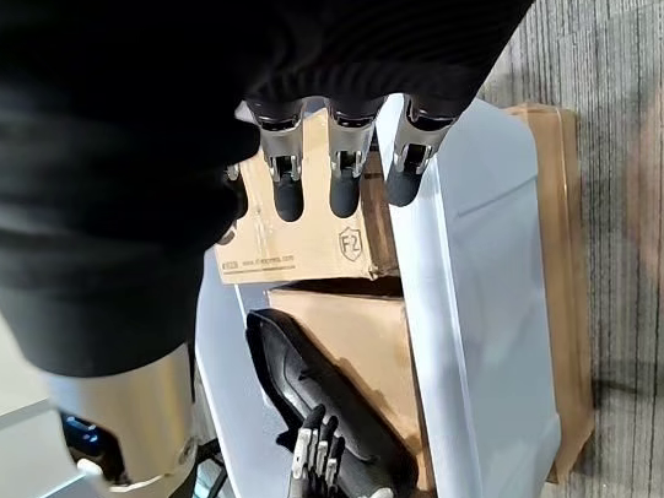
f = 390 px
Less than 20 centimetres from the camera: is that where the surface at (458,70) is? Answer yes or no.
yes
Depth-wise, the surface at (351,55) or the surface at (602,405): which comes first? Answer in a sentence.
Looking at the surface at (351,55) and the surface at (602,405), what sits nearer the lens is the surface at (351,55).
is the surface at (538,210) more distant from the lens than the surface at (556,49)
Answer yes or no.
no
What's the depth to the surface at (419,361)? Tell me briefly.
The depth of the surface at (419,361) is 24.9 centimetres.
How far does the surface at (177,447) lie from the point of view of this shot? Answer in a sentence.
The z-distance from the camera to the surface at (177,447) is 7.7 centimetres.
